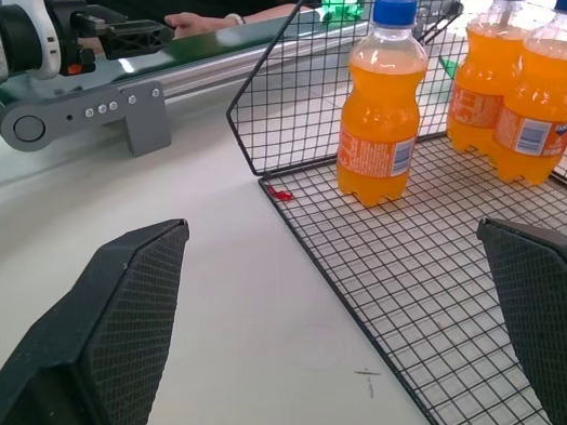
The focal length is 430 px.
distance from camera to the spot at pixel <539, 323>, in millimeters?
76 mm
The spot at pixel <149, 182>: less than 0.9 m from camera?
Yes
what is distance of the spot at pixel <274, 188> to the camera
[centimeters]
38.6 cm
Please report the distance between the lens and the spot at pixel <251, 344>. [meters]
0.259 m
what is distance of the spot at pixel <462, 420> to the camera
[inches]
8.6 in
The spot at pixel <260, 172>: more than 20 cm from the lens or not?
Yes
